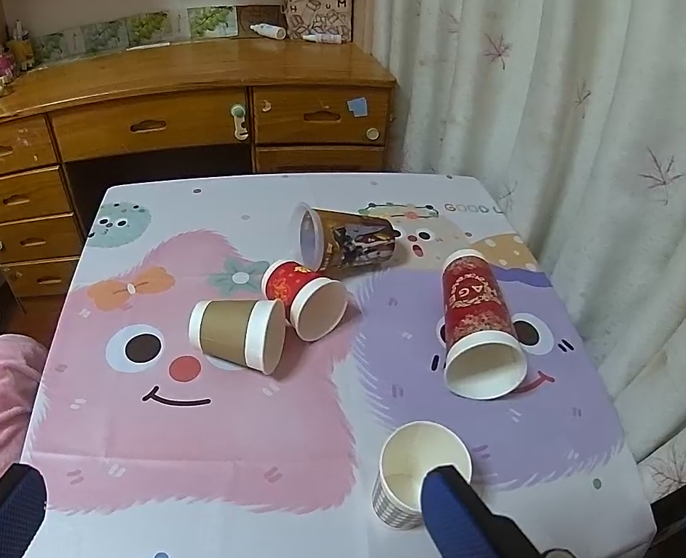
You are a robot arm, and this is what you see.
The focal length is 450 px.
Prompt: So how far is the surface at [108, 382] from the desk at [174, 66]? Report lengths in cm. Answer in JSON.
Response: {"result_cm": 107.6}

